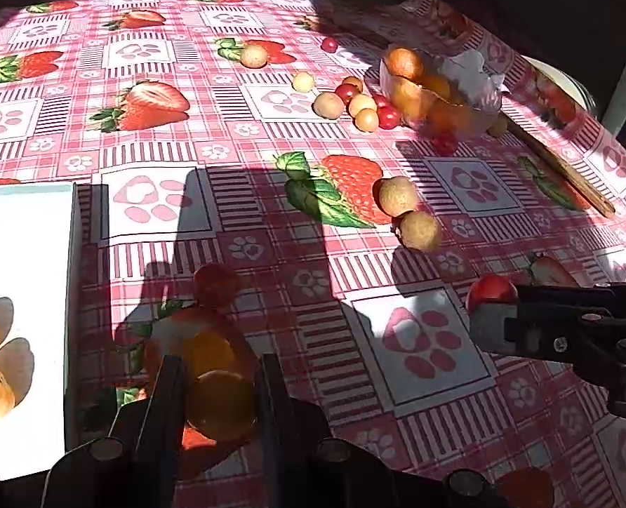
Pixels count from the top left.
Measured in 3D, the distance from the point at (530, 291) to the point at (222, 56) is 15 in.
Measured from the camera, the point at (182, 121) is 12 in away.
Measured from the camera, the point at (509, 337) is 6 in away.
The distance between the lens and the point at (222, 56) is 16 in.
